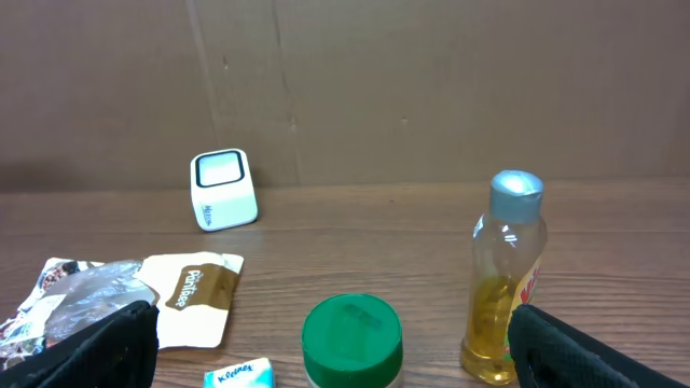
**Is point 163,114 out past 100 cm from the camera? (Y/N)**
N.

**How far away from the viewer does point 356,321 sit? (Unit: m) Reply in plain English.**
In camera coordinates, point 356,321 has a depth of 0.231 m.

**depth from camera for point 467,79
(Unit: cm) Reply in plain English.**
The camera sees point 467,79 at a depth of 53.4 cm.

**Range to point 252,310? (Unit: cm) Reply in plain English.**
Point 252,310 lies at roughly 36.8 cm from the camera.

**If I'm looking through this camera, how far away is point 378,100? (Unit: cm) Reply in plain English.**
From the lens, point 378,100 is about 56.8 cm away.

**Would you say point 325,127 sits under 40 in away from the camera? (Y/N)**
Y.

